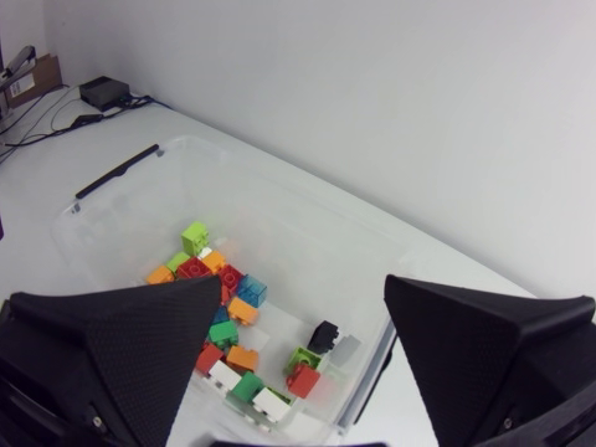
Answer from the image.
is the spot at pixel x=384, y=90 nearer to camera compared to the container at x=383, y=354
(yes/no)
No

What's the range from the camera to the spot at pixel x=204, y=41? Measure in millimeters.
519

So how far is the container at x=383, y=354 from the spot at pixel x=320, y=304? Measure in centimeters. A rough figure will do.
15

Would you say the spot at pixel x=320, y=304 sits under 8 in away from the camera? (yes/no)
No

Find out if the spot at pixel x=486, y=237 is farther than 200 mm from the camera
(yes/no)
Yes

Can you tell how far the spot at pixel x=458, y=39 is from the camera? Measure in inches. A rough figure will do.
11

